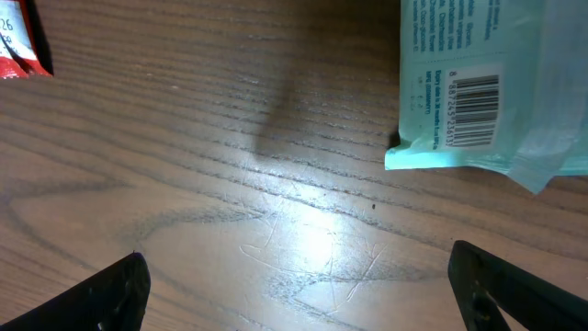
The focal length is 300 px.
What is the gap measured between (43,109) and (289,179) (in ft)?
0.451

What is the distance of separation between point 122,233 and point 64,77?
9.0cm

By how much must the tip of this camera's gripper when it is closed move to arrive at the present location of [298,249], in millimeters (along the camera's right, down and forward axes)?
(4, 8, 56)

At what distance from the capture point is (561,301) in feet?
0.200

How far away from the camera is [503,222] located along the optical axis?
123 mm

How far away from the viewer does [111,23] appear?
13.2 centimetres

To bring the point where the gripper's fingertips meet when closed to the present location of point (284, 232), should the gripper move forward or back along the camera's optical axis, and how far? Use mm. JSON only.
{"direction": "forward", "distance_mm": 54}

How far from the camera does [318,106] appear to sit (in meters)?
0.124

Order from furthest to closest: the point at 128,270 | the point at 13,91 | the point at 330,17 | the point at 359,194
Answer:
the point at 13,91 > the point at 359,194 > the point at 330,17 > the point at 128,270

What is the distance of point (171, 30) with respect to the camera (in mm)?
127

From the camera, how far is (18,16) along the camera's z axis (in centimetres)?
13.3

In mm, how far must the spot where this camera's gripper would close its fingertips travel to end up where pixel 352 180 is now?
53

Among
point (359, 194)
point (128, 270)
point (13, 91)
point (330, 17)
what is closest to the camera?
point (128, 270)

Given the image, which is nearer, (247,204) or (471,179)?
(471,179)

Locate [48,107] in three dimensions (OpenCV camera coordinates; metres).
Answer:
(-0.129, -0.030, 0.156)

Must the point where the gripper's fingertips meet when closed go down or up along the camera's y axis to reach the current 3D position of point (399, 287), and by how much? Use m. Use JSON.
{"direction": "down", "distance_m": 0.025}

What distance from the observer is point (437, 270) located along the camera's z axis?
0.137m

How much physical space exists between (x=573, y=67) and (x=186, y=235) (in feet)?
0.566

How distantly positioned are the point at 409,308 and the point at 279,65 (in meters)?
0.132

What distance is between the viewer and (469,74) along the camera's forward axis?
0.087 meters

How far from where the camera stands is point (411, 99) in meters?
0.096

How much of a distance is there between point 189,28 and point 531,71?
0.122 meters

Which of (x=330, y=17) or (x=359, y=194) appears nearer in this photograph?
(x=330, y=17)

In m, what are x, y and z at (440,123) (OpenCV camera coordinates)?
(0.048, -0.013, 0.096)

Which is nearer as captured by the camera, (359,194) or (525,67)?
(525,67)

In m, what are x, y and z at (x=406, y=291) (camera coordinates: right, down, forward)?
(0.056, 0.062, 0.145)

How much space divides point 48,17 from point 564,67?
0.201 m
